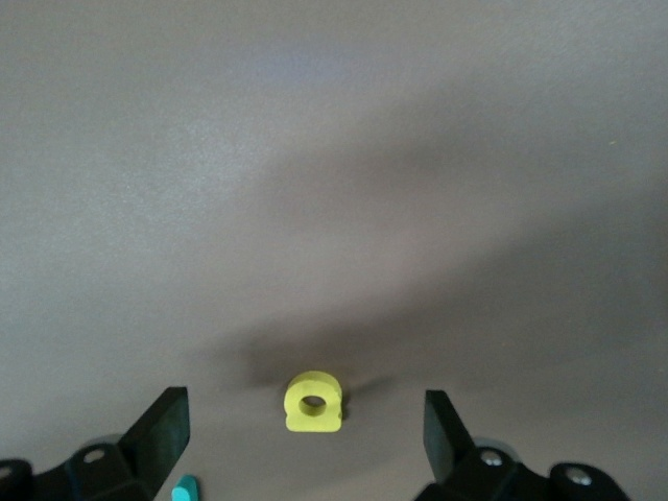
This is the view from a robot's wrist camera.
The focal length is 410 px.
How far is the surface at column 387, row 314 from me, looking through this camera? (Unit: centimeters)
The camera is 16.9 cm from the surface at column 387, row 314.
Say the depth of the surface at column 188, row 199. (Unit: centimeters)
That's 16.3 cm.
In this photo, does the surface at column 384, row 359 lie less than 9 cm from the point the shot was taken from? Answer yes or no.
No.
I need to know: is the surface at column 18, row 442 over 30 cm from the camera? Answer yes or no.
No.
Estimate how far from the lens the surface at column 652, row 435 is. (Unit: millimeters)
174 mm.
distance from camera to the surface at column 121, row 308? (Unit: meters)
Its depth is about 0.175 m.
